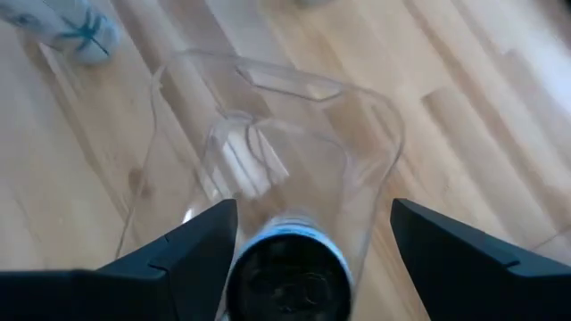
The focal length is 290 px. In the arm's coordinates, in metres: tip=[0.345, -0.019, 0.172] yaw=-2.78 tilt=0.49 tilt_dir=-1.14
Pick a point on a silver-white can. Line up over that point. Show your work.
Silver-white can: at (66, 23)
Going straight down, the gripper lands at: (309, 203)
Offset right in the picture ≈ -0.204 m
Offset up in the picture ≈ 0.151 m
Picture right, in the arm's axes = (cos(yaw), sin(yaw)) = (cos(-2.78), sin(-2.78)) = (-0.935, -0.354)
Picture up, in the arm's axes = (-sin(yaw), cos(yaw)) = (0.354, -0.935)
Move = offset right × picture right + offset up × picture up = -0.204 × (-0.935, -0.354) + 0.151 × (0.354, -0.935) = (0.244, -0.069) m
New position = tip + move = (0.345, -0.019) + (0.244, -0.069) = (0.589, -0.088) m
Length of the move = √(0.244² + (-0.069)²) = 0.254 m
Lined up already (within 0.02 m)? 0.254 ≥ 0.02, so no
